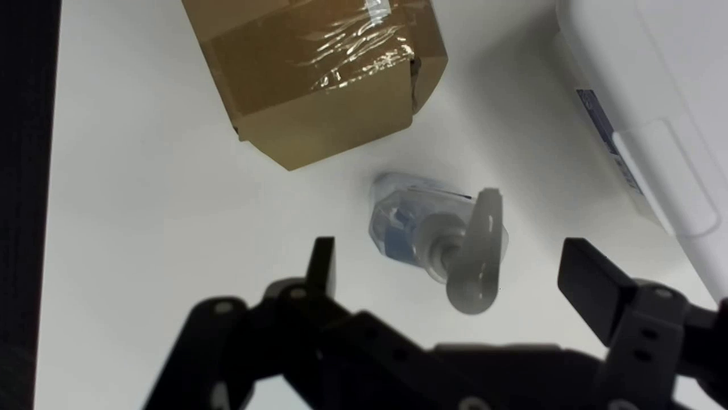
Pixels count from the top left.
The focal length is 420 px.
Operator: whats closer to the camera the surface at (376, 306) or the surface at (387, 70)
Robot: the surface at (387, 70)
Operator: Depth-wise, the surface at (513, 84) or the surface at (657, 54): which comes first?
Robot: the surface at (657, 54)
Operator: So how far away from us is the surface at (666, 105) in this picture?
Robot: 19.1 centimeters
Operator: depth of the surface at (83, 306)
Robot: 31.8 centimeters
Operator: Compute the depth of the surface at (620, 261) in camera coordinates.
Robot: 33.2 centimeters
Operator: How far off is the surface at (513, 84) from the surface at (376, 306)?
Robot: 19.6 centimeters
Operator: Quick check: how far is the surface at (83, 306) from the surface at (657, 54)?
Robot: 39.7 centimeters
